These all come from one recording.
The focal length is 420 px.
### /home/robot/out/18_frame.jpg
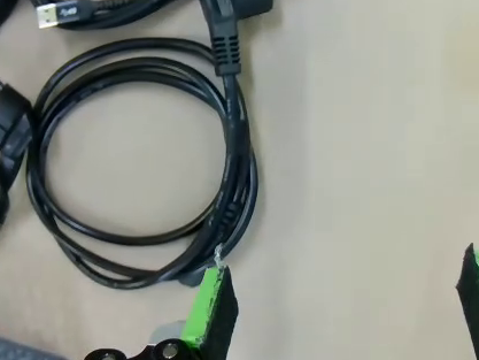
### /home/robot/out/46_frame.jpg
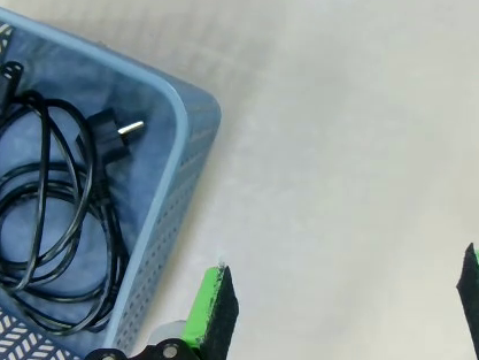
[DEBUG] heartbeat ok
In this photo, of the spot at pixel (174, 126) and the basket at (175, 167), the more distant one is the spot at pixel (174, 126).
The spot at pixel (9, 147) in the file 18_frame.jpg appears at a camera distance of 24 centimeters.
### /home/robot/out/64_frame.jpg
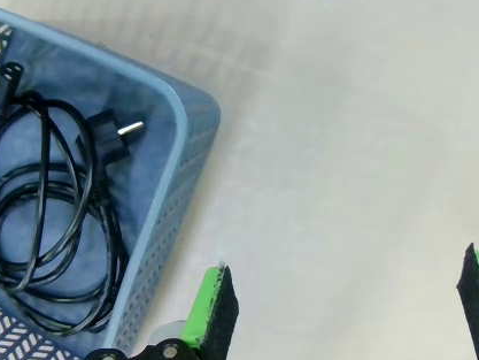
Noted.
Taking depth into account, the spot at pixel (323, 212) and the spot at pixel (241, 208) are 6 centimeters apart.
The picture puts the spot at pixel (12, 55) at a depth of 31 centimeters.
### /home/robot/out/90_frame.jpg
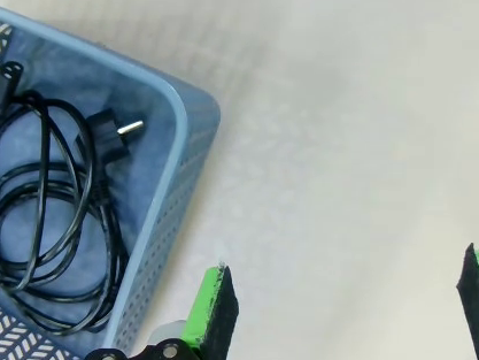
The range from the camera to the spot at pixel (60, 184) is 32 centimeters.
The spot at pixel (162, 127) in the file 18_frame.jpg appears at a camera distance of 25 centimeters.
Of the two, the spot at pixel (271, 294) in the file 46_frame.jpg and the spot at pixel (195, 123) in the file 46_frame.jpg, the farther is the spot at pixel (271, 294) in the file 46_frame.jpg.
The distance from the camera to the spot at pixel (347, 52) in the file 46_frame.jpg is 28 centimeters.
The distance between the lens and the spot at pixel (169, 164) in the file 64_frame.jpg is 18 centimeters.
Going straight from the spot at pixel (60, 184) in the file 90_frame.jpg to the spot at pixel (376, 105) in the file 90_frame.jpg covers 25 centimeters.
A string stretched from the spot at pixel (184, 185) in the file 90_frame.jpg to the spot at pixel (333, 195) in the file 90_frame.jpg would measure 12 centimeters.
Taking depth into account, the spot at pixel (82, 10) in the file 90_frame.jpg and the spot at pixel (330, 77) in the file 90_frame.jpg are 20 centimeters apart.
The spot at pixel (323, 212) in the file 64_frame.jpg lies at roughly 30 centimeters from the camera.
